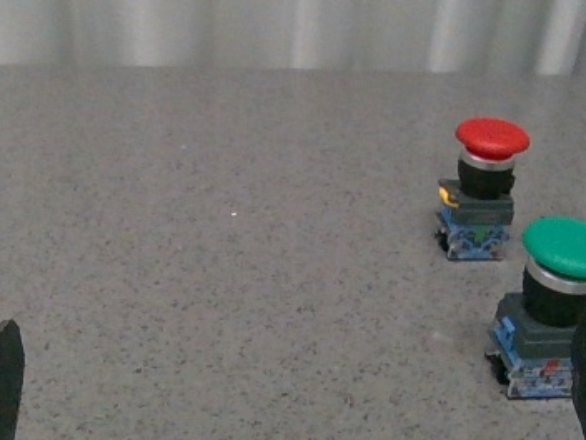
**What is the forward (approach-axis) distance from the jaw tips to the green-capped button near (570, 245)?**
139 mm ahead.

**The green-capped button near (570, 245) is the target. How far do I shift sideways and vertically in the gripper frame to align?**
It's 128 mm right and 82 mm down.

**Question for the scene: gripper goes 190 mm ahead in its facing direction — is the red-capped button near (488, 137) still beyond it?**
Yes

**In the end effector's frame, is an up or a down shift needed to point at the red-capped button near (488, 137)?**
It's down.

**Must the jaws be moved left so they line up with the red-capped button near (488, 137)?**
No

